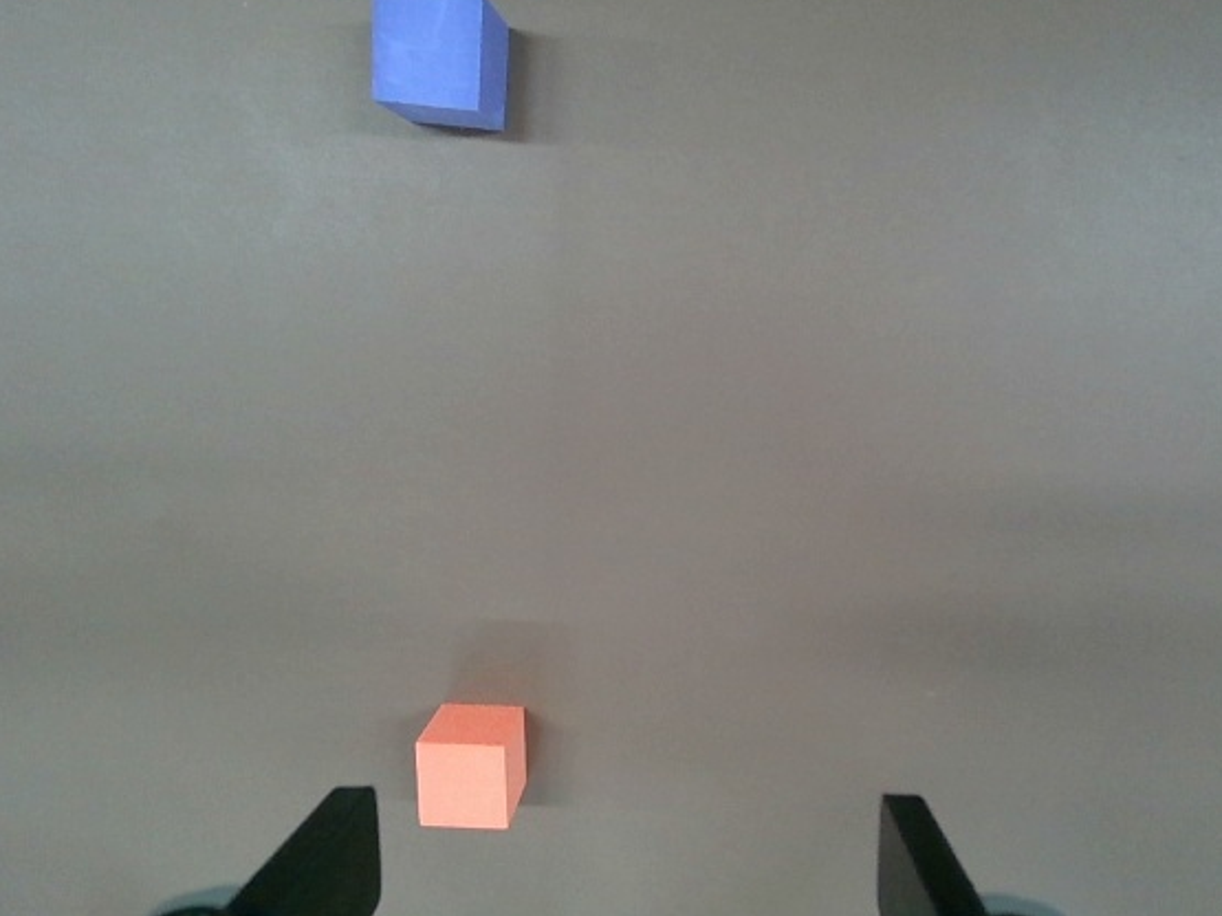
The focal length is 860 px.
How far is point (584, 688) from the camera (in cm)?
61.6
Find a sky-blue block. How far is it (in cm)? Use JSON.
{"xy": [439, 38], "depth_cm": 45.8}
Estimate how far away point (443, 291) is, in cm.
55.1
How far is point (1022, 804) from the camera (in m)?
0.63
